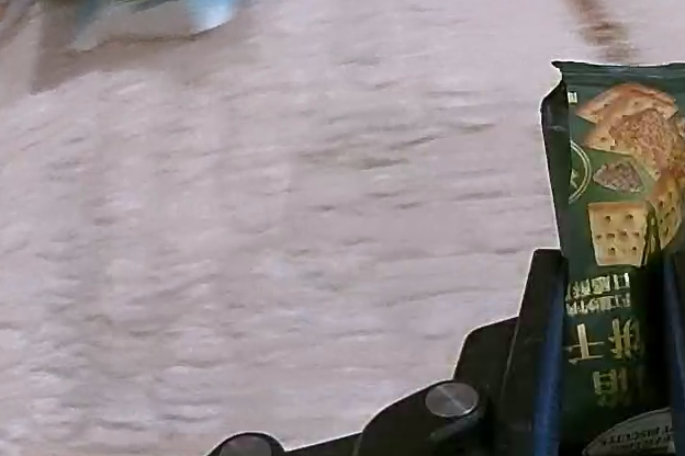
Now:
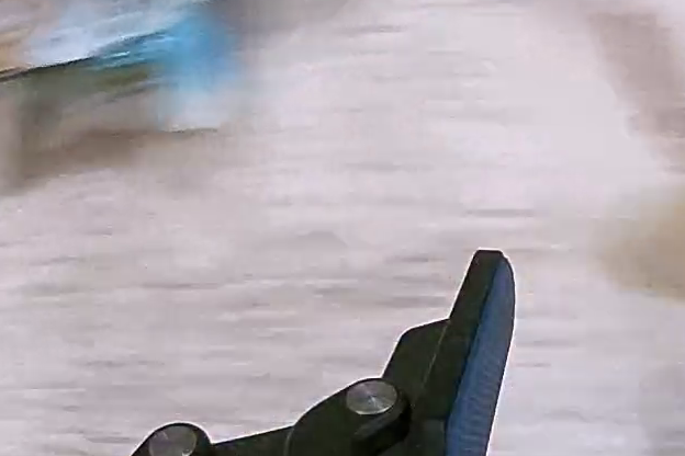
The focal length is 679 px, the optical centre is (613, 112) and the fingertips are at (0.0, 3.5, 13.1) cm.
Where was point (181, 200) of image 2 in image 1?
[190, 89]
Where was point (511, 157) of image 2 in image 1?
[471, 56]
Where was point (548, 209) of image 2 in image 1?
[500, 96]
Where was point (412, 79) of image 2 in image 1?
out of view
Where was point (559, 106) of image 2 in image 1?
[514, 20]
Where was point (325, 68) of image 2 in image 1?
out of view
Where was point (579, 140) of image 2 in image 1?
[529, 45]
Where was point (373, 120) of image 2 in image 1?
[358, 27]
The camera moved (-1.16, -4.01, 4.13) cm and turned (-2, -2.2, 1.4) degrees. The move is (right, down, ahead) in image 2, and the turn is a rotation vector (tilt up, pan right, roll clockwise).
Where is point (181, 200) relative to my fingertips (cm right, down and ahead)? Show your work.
Match in image 1: (190, 89)
Lens distortion: too large to triangulate
Depth: about 18.5 cm
Right of the camera: about -13.9 cm
Down from the camera: about 2.8 cm
From the fingertips = (right, down, depth) - fingertips = (-13.9, 2.8, 18.5) - (0.0, 3.5, 13.1) = (-13.9, -0.7, 5.4) cm
Between the fingers? no
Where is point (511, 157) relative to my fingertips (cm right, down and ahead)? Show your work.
Match in image 1: (471, 56)
Lens distortion: small
Without the rotation = (471, 56) rotated by (2, 2.2, -1.4) degrees = (496, 36)
Parallax in y = 36 - 157 = -121 px
Pixels from centre = 36 - 112 = -76 px
Depth = (focal length * move down - pixels from centre * move ahead) / parallax = (679 * (-4.01) - (-76) * 4.13) / (-121) = (-2722.79 - (-313.88)) / (-121) = -2408.91 / (-121) = 19.9 cm
Right of the camera = (x - centre x) * depth / focal length = (511 - 613) * 19.9 / 679 = -3.0 cm
Down from the camera = (y - centre y) * depth / focal length = (157 - 112) * 19.9 / 679 = 1.3 cm
From the fingertips = (right, down, depth) - fingertips = (-3.0, 1.3, 19.9) - (0.0, 3.5, 13.1) = (-3.0, -2.2, 6.8) cm
Between the fingers? no
